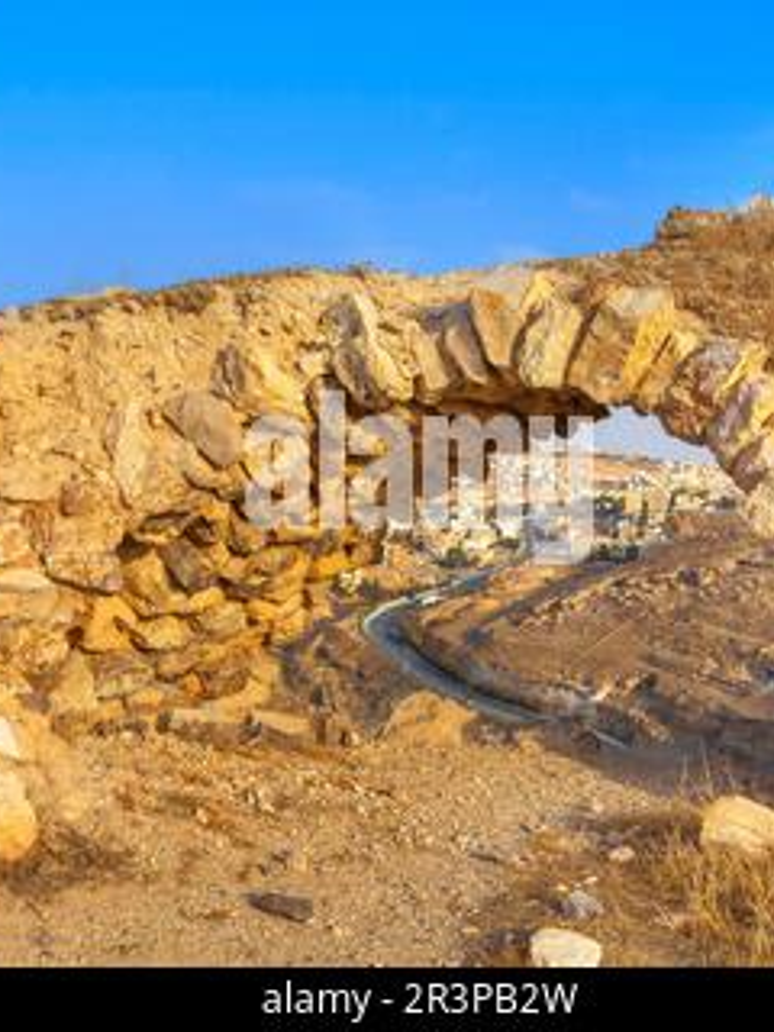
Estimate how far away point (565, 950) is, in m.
4.287
